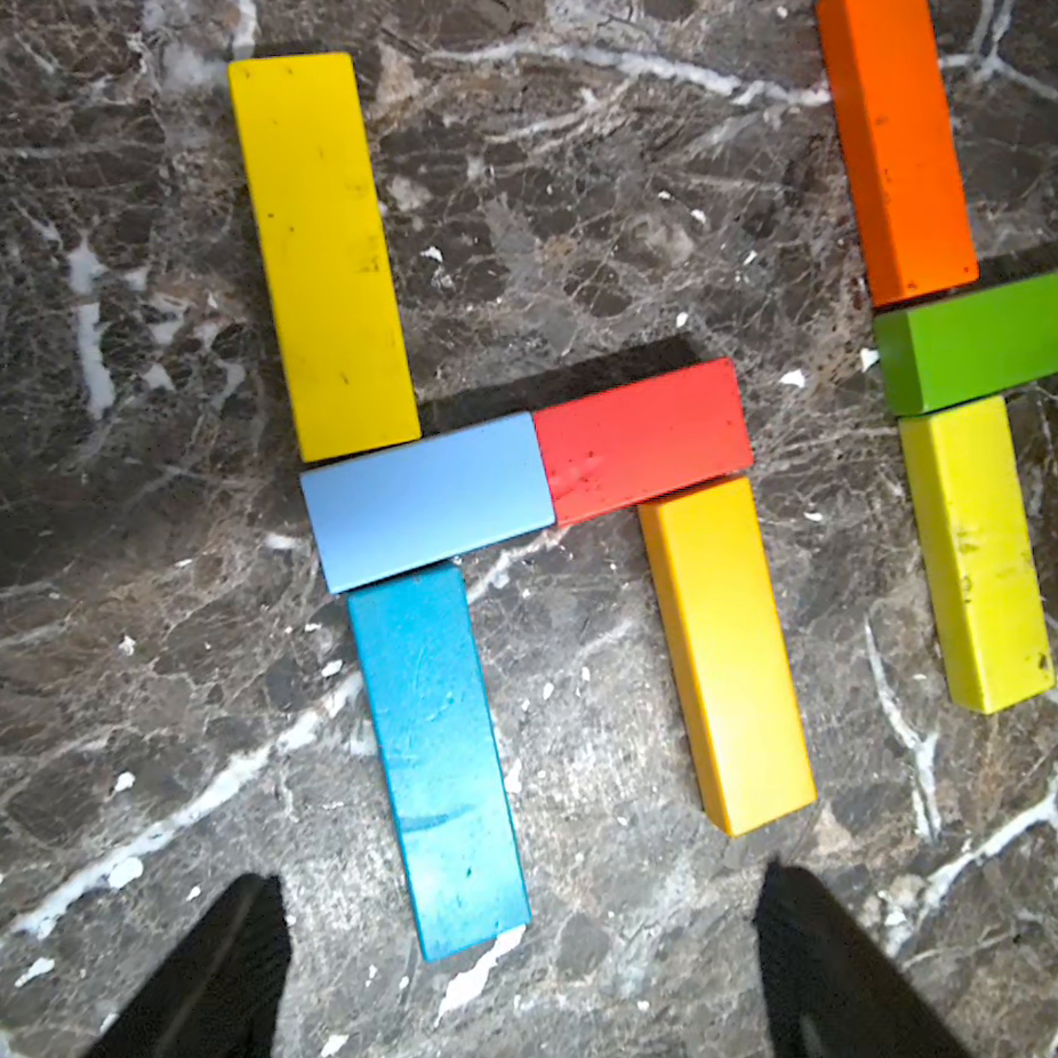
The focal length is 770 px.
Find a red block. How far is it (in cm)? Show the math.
Location: (655, 437)
Edges: (628, 385), (660, 496)
Size in pixels = √((660 − 628)² + (496 − 385)²) = 116 px
True size ≈ 2.9 cm
Distance from the camera = focal length × true size ÷ size in pixels = 770 × 2.9 ÷ 116 = 19.2 cm
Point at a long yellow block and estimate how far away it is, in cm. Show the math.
Location: (723, 641)
Edges: (693, 489), (765, 823)
Size in pixels = √((765 − 693)² + (823 − 489)²) = 342 px
True size ≈ 9.1 cm
Distance from the camera = focal length × true size ÷ size in pixels = 770 × 9.1 ÷ 342 = 20.5 cm
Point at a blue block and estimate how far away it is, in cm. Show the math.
Location: (418, 660)
Edges: (402, 577), (481, 941)
Size in pixels = √((481 − 402)² + (941 − 577)²) = 372 px
True size ≈ 9.0 cm
Distance from the camera = focal length × true size ÷ size in pixels = 770 × 9.0 ÷ 372 = 18.6 cm
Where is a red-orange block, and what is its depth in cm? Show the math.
Location: (875, 17)
Edges: (843, 146), (952, 126)
Size in pixels = √((952 − 843)² + (146 − 126)²) = 111 px
True size ≈ 3.3 cm
Distance from the camera = focal length × true size ÷ size in pixels = 770 × 3.3 ÷ 111 = 22.9 cm
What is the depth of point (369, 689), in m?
0.19
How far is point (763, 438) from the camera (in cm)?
23.4
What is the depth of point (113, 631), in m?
0.19
